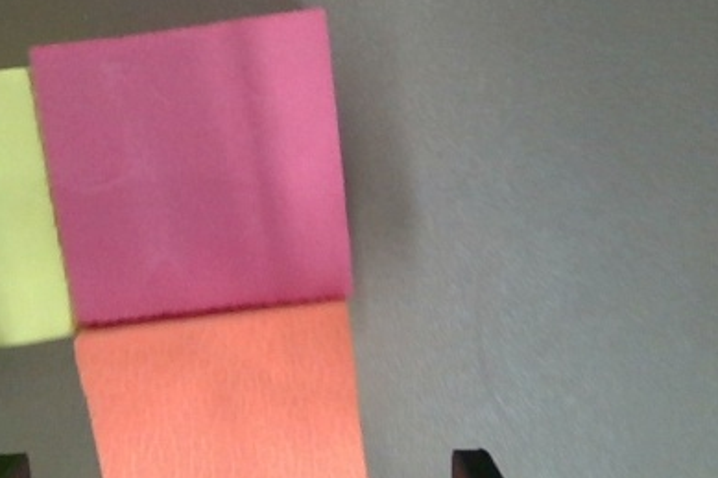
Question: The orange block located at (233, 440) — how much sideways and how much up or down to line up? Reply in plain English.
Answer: Move the gripper 0.2 cm left and 0.9 cm up.

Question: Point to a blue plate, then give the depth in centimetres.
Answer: The camera can't see the blue plate from here.

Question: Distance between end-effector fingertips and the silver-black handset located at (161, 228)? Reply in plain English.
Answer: I don't see any silver-black handset in this image.

